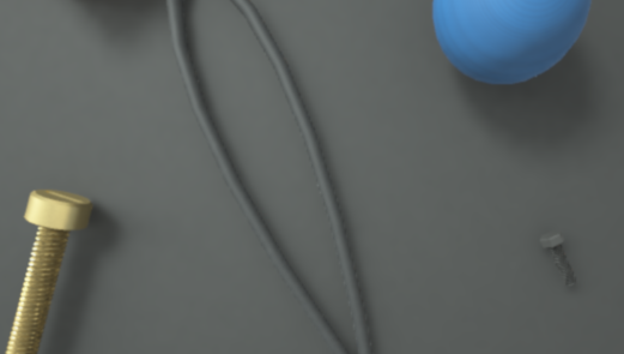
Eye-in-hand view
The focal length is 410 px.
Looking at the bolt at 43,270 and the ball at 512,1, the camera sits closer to the ball.
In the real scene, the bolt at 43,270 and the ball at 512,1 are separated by 18.3 cm, point to point.
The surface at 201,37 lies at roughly 17.1 cm from the camera.
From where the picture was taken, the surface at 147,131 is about 17.4 cm away.
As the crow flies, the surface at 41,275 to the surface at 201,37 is 10.7 cm.
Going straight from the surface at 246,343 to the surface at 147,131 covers 9.3 cm.
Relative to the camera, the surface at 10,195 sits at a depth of 18.1 cm.
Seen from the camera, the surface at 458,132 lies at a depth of 16.0 cm.
